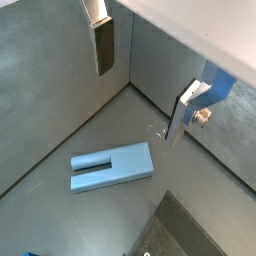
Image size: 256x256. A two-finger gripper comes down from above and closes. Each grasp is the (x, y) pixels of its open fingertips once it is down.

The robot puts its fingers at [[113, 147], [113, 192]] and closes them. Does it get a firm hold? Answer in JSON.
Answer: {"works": true}

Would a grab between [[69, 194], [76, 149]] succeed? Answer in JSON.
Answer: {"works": false, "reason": "off_balance"}

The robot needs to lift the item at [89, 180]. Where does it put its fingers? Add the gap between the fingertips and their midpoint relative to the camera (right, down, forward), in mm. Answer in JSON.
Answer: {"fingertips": [[109, 147], [114, 192]], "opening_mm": 73, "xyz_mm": [-25, 57, 304]}

